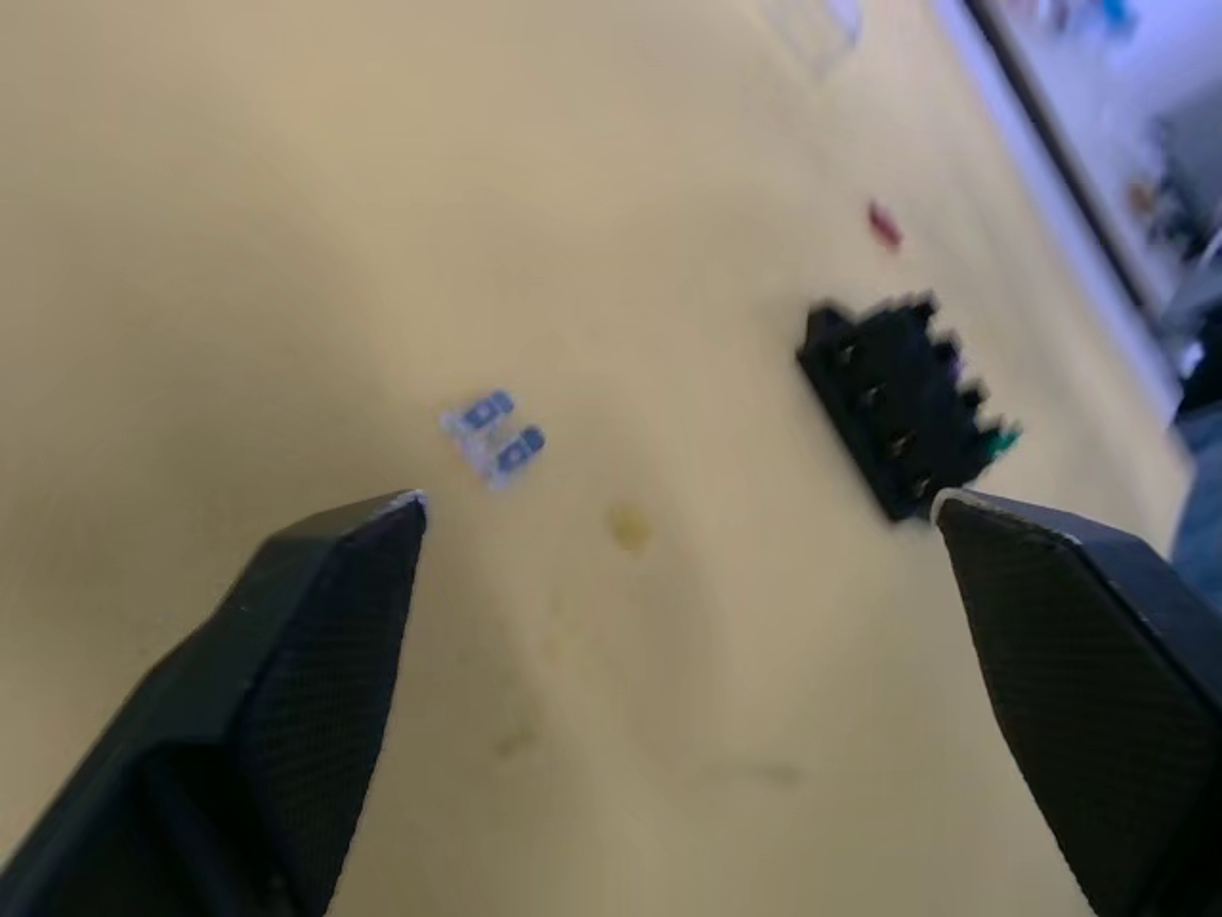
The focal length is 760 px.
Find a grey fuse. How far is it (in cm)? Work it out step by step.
Position in the image: (497, 434)
Edges: (468, 406), (522, 467)
Size in the image = √((522 − 468)² + (467 − 406)²) = 81 px
True size ≈ 1.5 cm
Distance = focal length × true size / size in the image = 760 × 1.5 / 81 = 14.1 cm
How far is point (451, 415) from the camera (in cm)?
13.8
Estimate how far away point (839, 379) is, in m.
0.229
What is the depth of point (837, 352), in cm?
22.9
